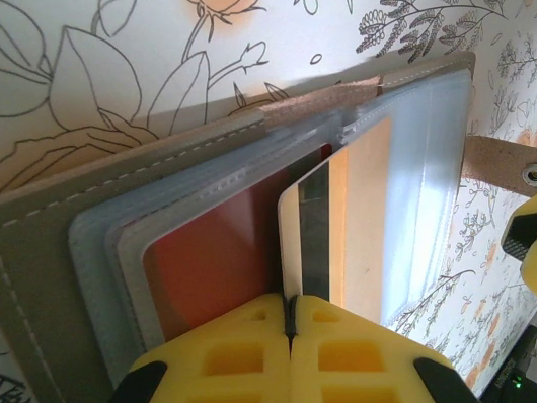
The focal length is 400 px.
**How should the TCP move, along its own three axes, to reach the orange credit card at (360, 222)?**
Right 0.020 meters, up 0.011 meters, forward 0.023 meters

